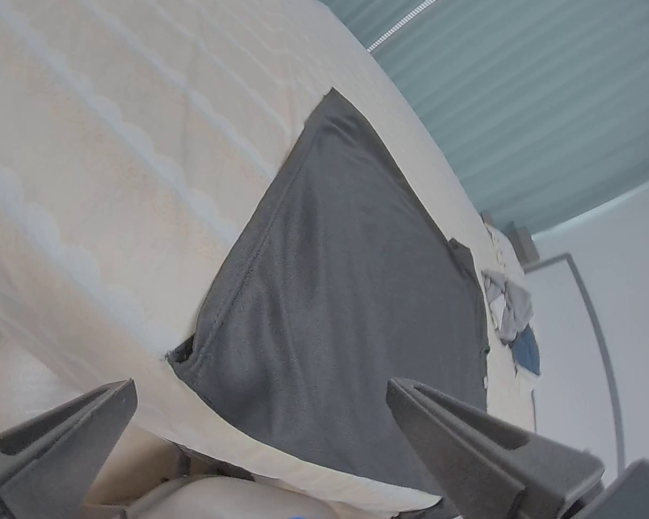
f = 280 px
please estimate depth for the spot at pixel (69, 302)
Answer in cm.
About 9.8 centimeters.
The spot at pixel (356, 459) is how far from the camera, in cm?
About 19.5 centimeters.
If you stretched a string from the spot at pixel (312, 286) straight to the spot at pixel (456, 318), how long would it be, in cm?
About 36.2 centimeters.
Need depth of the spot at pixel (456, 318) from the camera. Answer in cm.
About 46.3 centimeters.
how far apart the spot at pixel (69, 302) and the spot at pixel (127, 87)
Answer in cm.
About 14.4 centimeters.
